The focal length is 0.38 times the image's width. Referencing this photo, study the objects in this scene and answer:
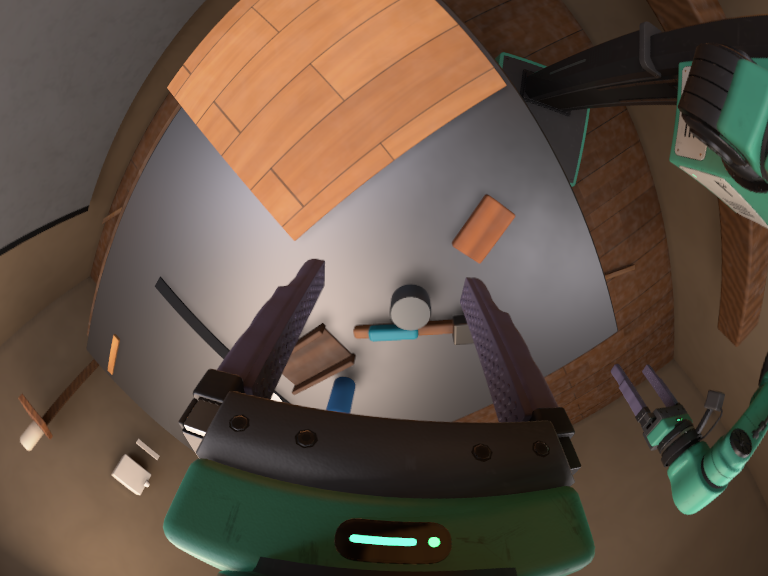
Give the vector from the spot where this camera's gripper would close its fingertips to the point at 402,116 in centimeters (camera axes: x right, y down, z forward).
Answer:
(2.5, -28.6, 26.8)

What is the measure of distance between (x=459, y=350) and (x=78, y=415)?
249.3 centimetres

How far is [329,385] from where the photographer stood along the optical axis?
2.514ft

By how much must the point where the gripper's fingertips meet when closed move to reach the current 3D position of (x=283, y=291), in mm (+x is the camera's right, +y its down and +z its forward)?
(-51, 5, -43)

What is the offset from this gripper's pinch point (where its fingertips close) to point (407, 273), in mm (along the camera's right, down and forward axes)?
(42, -25, 423)

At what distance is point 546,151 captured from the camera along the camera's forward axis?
0.45 m

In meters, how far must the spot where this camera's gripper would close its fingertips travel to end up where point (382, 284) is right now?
0.44

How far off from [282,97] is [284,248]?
12.03 inches

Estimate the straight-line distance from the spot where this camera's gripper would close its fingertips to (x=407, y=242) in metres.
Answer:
0.40

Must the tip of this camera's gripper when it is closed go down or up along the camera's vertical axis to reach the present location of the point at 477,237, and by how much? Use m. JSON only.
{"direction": "up", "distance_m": 0.090}

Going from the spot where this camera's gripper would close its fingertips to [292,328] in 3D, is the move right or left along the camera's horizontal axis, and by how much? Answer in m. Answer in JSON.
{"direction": "left", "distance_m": 0.043}

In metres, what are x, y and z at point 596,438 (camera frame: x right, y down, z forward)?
(1.719, 1.217, 1.703)

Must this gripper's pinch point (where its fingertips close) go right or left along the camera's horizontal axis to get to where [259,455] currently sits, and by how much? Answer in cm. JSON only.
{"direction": "left", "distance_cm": 3.0}

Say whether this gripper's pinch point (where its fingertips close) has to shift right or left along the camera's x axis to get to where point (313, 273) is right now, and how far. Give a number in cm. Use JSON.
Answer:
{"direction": "left", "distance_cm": 4.2}

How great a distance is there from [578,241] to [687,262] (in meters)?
1.44

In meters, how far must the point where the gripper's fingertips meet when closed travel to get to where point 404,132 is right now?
0.39

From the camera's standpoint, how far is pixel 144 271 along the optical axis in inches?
25.41

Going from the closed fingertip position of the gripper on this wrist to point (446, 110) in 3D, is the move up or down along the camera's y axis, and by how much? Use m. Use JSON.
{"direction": "up", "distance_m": 0.296}

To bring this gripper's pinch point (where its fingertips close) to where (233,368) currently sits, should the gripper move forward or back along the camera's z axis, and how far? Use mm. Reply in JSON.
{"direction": "back", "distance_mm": 89}

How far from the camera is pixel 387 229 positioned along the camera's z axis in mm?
551
